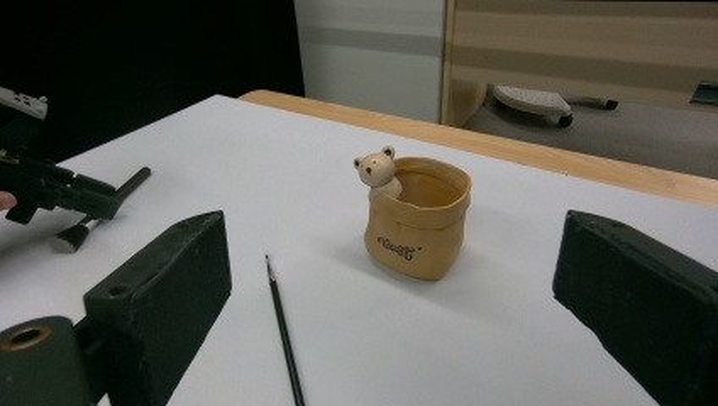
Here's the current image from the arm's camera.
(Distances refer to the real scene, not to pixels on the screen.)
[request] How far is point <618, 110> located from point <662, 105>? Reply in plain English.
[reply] The vector from point <618, 110> to point <662, 105> has a length of 797 mm.
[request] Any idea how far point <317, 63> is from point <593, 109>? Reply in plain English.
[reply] The straight-line distance between point <317, 63> and point <593, 109> is 1444 mm.
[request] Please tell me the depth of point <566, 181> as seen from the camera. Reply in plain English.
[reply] Point <566, 181> is at a depth of 398 mm.
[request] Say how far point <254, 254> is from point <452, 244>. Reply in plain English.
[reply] A straight line from point <254, 254> to point <452, 244> would be 179 mm long.
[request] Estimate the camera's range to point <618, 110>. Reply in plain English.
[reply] In this image, the depth of point <618, 110> is roughly 1880 mm.
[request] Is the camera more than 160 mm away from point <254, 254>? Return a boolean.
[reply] true
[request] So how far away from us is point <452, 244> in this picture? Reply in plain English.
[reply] The z-distance from the camera to point <452, 244> is 287 mm.
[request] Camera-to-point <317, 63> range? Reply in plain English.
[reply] Relative to the camera, point <317, 63> sits at a depth of 1755 mm.
